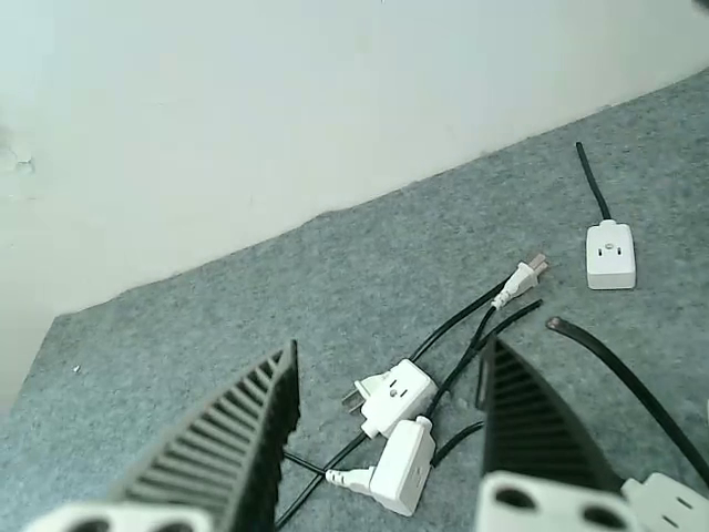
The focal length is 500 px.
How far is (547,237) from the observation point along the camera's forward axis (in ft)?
1.357

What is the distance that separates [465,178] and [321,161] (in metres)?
0.150

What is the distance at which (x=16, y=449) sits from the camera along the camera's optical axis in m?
0.488

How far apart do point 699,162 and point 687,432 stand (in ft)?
0.787

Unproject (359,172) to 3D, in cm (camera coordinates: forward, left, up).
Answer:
(53.1, -0.8, 10.1)

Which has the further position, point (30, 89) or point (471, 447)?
point (30, 89)

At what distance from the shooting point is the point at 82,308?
0.626 metres

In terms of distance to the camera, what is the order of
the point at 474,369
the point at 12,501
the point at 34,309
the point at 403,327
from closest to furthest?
the point at 474,369 < the point at 403,327 < the point at 12,501 < the point at 34,309

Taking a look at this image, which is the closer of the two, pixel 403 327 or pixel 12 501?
pixel 403 327

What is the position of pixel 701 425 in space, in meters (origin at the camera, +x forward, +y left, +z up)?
(0.275, -0.193, -0.087)

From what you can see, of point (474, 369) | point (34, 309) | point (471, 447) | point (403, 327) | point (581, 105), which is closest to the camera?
point (471, 447)

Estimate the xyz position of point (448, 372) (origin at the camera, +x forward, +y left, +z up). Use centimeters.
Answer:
(36.1, -6.9, -7.6)

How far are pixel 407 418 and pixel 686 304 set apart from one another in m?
0.197

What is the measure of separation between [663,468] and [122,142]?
50.6 centimetres

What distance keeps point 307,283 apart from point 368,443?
0.622ft

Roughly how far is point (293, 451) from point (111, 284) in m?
0.364

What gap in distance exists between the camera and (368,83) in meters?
0.471

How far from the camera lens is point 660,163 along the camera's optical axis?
422 mm

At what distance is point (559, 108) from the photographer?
0.502 meters

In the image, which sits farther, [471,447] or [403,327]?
[403,327]

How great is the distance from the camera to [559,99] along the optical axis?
0.496 meters

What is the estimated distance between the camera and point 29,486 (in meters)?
0.444

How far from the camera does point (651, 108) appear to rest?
47.6 centimetres
